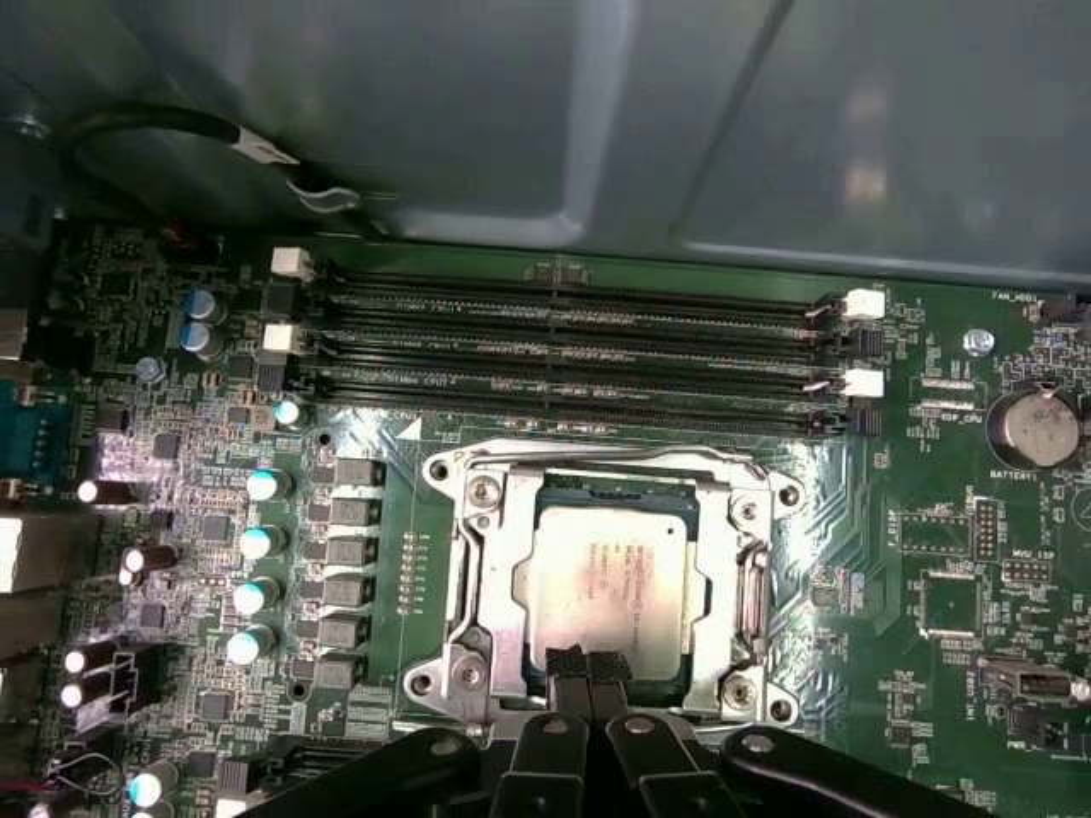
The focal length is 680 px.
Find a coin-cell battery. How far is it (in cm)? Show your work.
Pixel: (1033, 426)
Edges: (1029, 388), (1037, 469)
Span in pixels = √((1037 - 1029)² + (469 - 388)²) = 81 px
Real span ≈ 2.2 cm
Depth = focal length · real span / span in pixels = 680 · 2.2 / 81 = 18.5 cm
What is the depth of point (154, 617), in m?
0.177
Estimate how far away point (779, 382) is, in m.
0.183
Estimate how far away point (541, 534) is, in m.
0.174
